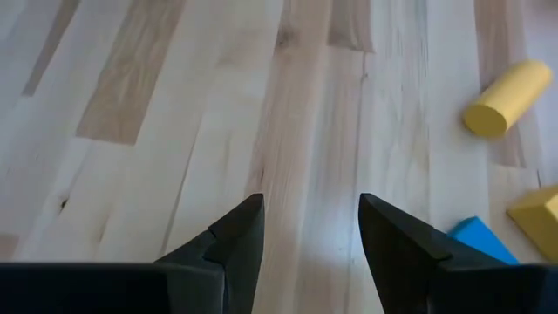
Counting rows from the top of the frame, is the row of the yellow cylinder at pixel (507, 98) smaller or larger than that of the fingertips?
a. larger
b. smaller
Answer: b. smaller
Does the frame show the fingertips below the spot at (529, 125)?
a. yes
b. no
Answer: a. yes
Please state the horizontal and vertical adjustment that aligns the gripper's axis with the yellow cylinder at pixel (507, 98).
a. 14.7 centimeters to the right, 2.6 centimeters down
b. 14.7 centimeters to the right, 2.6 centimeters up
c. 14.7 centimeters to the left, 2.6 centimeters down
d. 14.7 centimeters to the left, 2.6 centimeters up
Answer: b. 14.7 centimeters to the right, 2.6 centimeters up
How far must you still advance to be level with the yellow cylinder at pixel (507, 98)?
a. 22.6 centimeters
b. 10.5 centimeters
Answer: b. 10.5 centimeters
